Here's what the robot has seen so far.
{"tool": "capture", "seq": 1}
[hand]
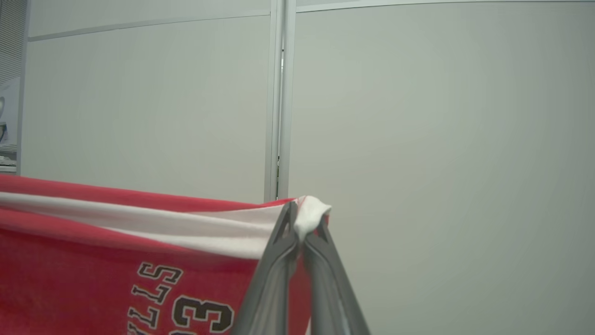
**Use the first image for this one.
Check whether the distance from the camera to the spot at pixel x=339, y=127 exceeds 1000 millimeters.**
no

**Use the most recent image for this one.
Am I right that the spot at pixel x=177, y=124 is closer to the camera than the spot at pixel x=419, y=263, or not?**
no

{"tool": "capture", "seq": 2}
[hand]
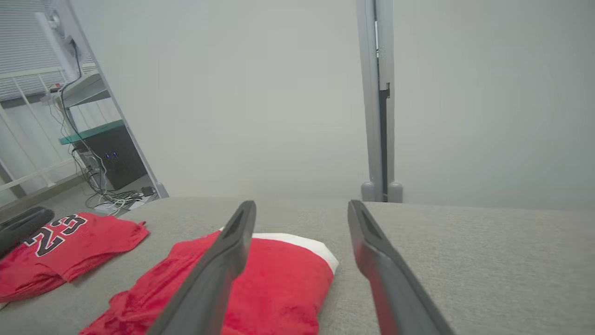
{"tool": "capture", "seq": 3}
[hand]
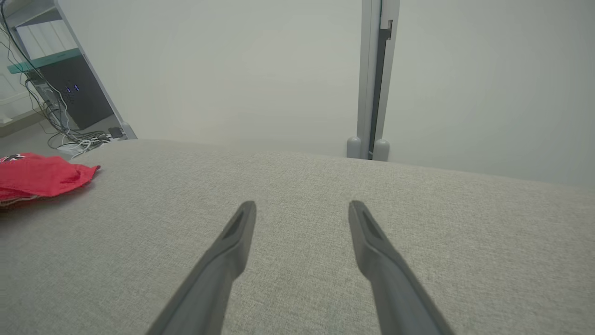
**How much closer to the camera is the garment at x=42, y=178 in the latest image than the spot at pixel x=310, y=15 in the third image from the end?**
353 millimeters

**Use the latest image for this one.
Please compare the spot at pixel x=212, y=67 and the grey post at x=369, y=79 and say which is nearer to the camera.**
the grey post at x=369, y=79

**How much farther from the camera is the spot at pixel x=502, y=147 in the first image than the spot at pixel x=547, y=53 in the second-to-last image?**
184 millimeters

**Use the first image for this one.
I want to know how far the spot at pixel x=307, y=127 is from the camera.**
661 millimeters

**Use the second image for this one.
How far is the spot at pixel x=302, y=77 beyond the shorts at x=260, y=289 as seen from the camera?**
413 millimeters

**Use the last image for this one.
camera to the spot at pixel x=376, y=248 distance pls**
79 millimeters

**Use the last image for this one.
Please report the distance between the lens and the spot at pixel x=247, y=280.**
183 millimeters

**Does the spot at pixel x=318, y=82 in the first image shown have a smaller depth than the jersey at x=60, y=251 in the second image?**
no

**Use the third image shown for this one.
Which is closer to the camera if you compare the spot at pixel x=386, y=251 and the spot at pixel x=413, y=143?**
the spot at pixel x=386, y=251

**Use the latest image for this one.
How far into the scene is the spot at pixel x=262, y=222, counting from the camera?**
233 millimeters

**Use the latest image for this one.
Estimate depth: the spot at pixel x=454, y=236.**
198 millimeters

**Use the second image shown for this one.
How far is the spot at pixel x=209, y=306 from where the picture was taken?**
61 millimeters

